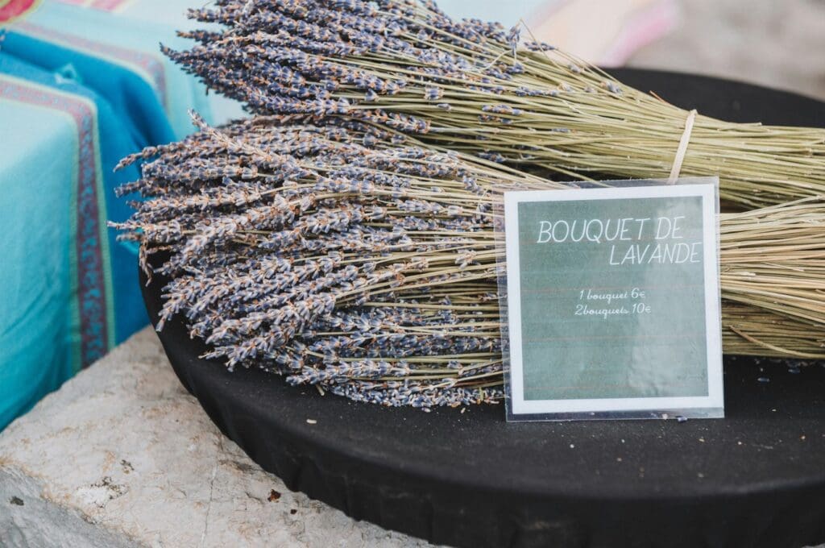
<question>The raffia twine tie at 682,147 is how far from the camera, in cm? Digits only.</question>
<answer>63.6</answer>
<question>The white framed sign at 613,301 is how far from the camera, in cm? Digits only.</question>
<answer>58.8</answer>
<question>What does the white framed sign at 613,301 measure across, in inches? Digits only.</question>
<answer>4.9</answer>
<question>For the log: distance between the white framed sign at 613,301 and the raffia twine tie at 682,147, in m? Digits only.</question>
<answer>0.109</answer>
